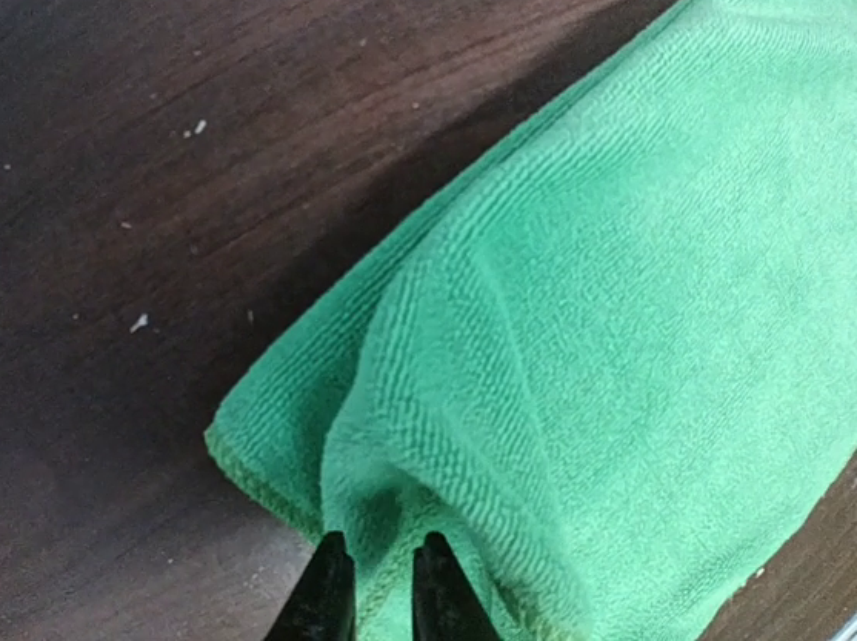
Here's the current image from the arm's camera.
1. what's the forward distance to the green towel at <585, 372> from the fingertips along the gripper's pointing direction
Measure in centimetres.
2.6 cm
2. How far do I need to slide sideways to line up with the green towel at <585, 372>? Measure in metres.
Right by 0.044 m
